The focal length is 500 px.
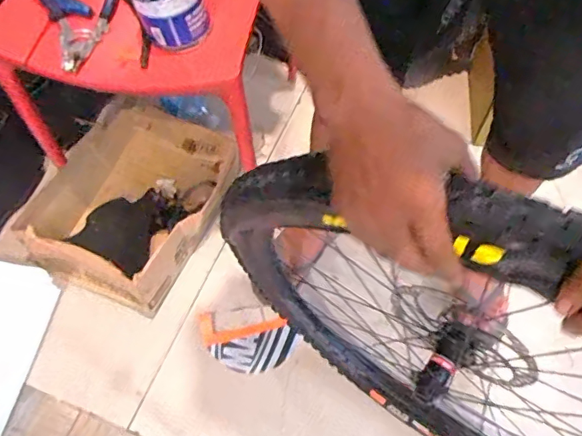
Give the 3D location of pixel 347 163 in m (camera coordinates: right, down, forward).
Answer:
(0.042, -0.041, 0.373)

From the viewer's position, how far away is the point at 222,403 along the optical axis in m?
0.939

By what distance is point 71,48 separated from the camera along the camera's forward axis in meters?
0.776

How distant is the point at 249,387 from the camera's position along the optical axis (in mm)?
951

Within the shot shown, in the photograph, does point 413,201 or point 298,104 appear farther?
point 298,104

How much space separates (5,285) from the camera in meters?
1.049

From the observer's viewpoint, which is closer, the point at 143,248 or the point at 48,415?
the point at 48,415

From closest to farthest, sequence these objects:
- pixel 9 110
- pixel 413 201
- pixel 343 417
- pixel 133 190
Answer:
pixel 413 201 → pixel 343 417 → pixel 9 110 → pixel 133 190

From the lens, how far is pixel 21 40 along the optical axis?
77.8cm

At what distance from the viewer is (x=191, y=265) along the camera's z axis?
42.42 inches

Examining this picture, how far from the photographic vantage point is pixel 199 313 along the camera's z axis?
1017 mm

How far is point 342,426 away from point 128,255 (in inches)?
21.90

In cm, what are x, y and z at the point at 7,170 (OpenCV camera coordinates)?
(-59.9, -10.0, 107.4)

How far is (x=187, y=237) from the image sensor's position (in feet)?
3.394

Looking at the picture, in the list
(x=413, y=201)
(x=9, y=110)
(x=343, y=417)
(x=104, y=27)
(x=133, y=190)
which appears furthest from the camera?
(x=133, y=190)

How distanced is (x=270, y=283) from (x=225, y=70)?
0.337 m

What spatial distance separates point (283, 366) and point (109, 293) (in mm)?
387

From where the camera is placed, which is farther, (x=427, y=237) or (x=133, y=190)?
(x=133, y=190)

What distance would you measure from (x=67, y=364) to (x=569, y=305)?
92.2 centimetres

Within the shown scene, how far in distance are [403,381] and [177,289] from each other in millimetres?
502

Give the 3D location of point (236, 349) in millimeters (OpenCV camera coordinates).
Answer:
(-107, 258, 981)

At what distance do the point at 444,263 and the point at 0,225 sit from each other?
1039 mm

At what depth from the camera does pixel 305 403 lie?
0.930m
